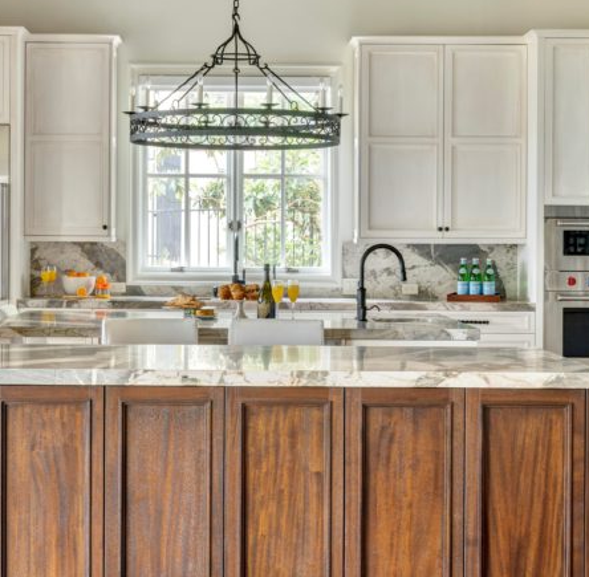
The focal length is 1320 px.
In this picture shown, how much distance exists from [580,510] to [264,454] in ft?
3.03

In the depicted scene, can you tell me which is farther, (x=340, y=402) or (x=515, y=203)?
(x=515, y=203)

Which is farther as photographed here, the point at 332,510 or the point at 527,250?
the point at 527,250

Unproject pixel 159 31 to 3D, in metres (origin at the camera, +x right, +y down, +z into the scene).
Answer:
(-0.83, -1.59, 8.06)

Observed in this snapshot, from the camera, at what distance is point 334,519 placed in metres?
3.95

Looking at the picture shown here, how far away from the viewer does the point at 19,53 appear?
7.49 m

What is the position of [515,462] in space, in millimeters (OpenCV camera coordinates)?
(637, 497, 3955)

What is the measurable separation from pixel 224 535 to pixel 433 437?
670mm

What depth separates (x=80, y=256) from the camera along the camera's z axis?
807cm

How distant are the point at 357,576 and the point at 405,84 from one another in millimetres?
4381

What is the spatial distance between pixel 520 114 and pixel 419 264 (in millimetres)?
1090

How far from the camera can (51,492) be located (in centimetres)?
392

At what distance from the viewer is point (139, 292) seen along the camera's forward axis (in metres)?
7.97

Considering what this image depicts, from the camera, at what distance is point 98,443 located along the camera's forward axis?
3.91m

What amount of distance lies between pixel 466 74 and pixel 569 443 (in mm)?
4237

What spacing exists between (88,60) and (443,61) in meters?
2.11

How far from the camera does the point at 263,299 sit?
220 inches

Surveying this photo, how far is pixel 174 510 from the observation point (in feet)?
13.0

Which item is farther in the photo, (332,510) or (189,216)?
(189,216)

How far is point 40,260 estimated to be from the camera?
26.5ft

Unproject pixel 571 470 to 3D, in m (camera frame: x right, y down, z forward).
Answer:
(0.80, 0.52, 3.95)
